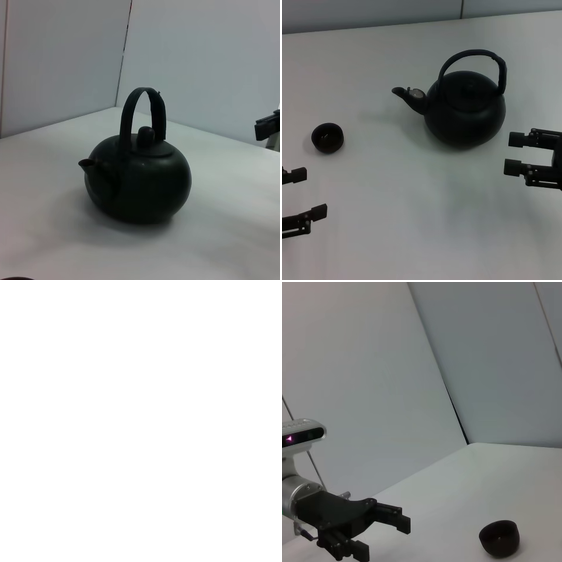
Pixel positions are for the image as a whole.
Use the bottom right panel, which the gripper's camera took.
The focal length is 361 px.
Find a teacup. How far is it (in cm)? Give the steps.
Pixel: (499, 539)
Endpoints: (483, 547), (518, 530)
Size in the image = sqrt((518 - 483)**2 + (547 - 530)**2) = 39 px
True size ~ 4.9 cm
Depth = focal length * true size / size in the image = 361 * 4.9 / 39 = 45.4 cm
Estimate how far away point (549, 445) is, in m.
0.789
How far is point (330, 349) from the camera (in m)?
0.884
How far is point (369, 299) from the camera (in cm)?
92.5
